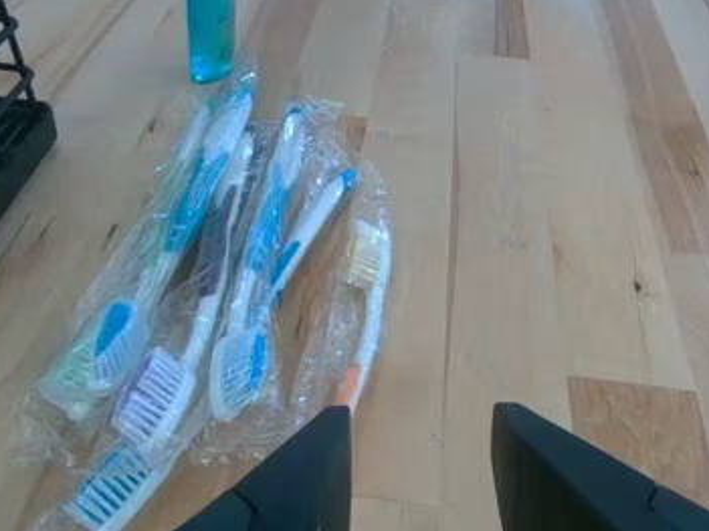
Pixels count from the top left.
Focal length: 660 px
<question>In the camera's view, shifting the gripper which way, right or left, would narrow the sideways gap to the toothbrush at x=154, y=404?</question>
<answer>left</answer>
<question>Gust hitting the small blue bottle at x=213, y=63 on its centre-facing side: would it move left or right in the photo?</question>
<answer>left</answer>
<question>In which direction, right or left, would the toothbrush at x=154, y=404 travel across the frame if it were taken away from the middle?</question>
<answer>left</answer>
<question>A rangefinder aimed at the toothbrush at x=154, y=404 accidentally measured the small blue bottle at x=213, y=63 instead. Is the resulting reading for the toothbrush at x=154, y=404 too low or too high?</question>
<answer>too high</answer>
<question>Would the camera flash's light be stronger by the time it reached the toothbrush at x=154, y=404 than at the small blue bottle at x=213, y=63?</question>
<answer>yes</answer>
